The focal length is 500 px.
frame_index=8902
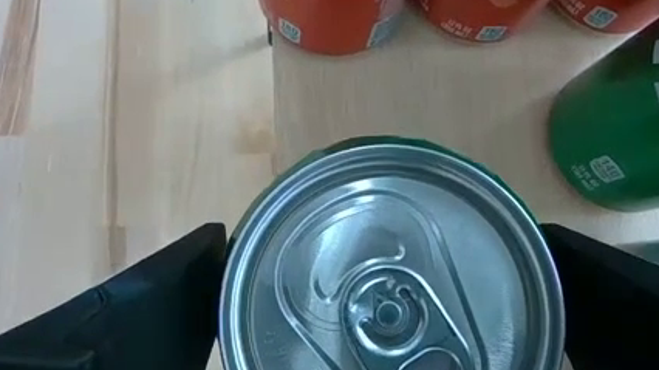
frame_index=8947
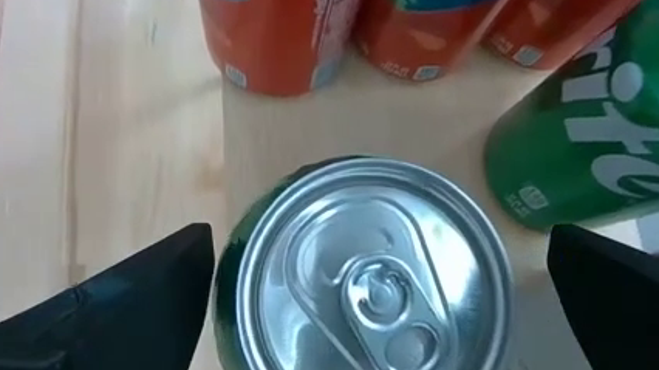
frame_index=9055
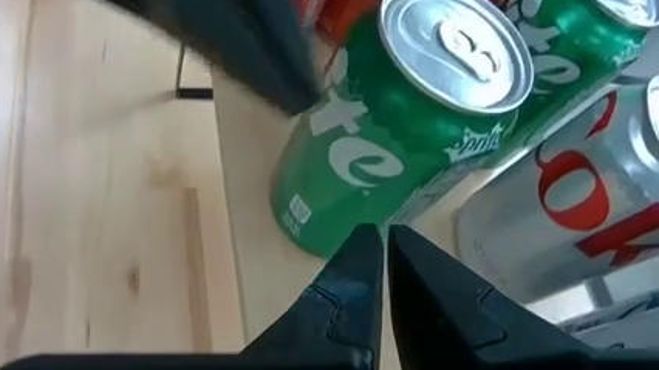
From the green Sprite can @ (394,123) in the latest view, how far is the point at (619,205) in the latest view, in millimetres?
94
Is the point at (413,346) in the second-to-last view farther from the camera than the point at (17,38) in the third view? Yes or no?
no
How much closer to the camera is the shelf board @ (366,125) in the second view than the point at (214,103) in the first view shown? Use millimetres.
127
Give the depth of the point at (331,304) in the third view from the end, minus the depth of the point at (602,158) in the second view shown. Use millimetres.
-68
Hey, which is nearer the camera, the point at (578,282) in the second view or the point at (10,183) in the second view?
point at (578,282) in the second view
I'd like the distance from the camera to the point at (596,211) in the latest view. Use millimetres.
185
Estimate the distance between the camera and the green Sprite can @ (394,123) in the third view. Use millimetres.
147
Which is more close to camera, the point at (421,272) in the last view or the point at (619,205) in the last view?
point at (421,272) in the last view
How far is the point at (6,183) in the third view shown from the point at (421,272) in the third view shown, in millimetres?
355
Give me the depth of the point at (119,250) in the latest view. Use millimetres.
352
